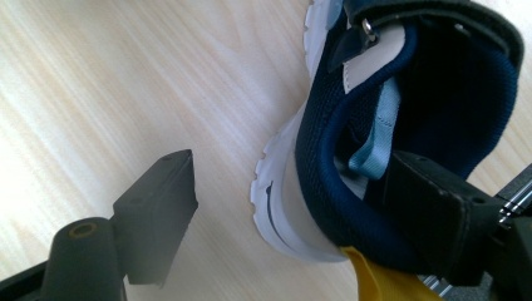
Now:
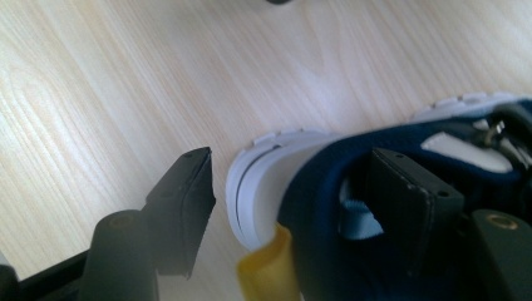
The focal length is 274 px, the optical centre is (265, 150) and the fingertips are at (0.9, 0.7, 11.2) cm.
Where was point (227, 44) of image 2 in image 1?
[140, 24]
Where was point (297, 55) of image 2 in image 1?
[213, 32]
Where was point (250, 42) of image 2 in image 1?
[163, 20]
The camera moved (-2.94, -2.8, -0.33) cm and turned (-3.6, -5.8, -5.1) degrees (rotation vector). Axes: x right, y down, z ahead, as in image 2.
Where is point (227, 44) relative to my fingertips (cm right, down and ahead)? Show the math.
In image 1: (140, 24)
Lens distortion: small
With the camera's turn undone = (140, 24) rotated by (3.6, 5.8, 5.1) degrees = (181, -2)
Shift in x = 181 - 227 = -46 px
Pixels from centre = 181 - 265 = -84 px
Depth = (focal length * move right - pixels from centre * move ahead) / shift = (274 * (-2.94) - (-84) * (-0.33)) / (-46) = (-805.56 - 27.72) / (-46) = -833.28 / (-46) = 18.1 cm
Right of the camera = (x - centre x) * depth / focal length = (227 - 265) * 18.1 / 274 = -2.5 cm
Down from the camera = (y - centre y) * depth / focal length = (44 - 150) * 18.1 / 274 = -7.0 cm
From the fingertips = (right, down, depth) - fingertips = (-2.5, -7.0, 18.1) - (0.9, 0.7, 11.2) = (-3.4, -7.7, 6.9) cm
Is that point where the fingertips would close? no
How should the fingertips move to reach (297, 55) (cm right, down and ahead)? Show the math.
In image 1: (213, 32)
Lens distortion: small
With the camera's turn undone = (213, 32) rotated by (3.6, 5.8, 5.1) degrees = (252, 10)
Shift in x = 252 - 297 = -45 px
Pixels from centre = 252 - 265 = -13 px
Depth = (focal length * move right - pixels from centre * move ahead) / shift = (274 * (-2.94) - (-13) * (-0.33)) / (-45) = (-805.56 - 4.29) / (-45) = -809.85 / (-45) = 18.0 cm
Right of the camera = (x - centre x) * depth / focal length = (297 - 265) * 18.0 / 274 = 2.1 cm
Down from the camera = (y - centre y) * depth / focal length = (55 - 150) * 18.0 / 274 = -6.2 cm
From the fingertips = (right, down, depth) - fingertips = (2.1, -6.2, 18.0) - (0.9, 0.7, 11.2) = (1.2, -6.9, 6.8) cm
Is that point where the fingertips would close? no
